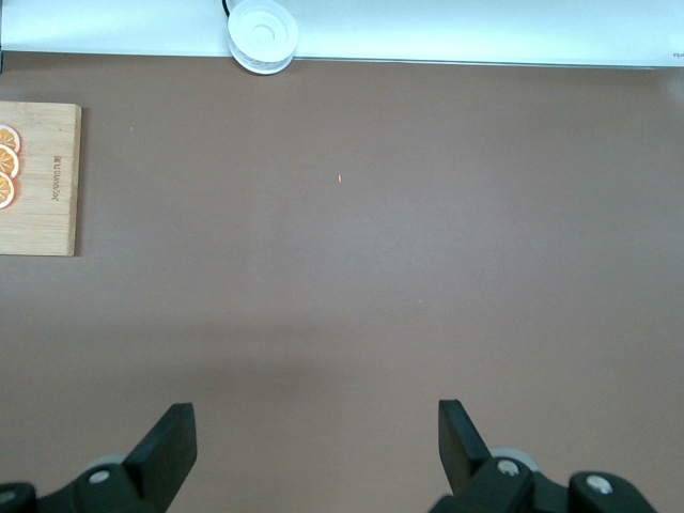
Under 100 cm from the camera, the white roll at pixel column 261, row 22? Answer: yes
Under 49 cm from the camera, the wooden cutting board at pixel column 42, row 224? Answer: no
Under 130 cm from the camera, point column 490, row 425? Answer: yes
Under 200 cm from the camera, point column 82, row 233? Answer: yes
